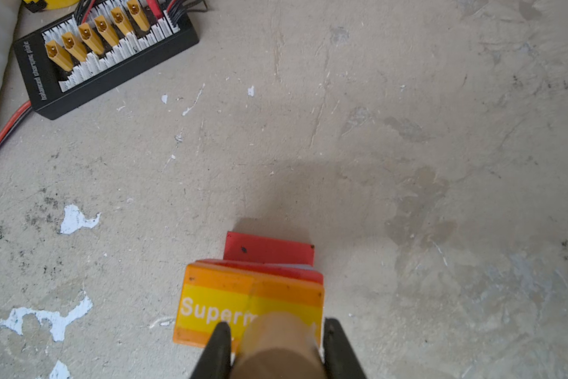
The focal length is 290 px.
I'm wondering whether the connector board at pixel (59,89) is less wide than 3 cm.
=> nope
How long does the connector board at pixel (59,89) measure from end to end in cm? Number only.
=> 11.5
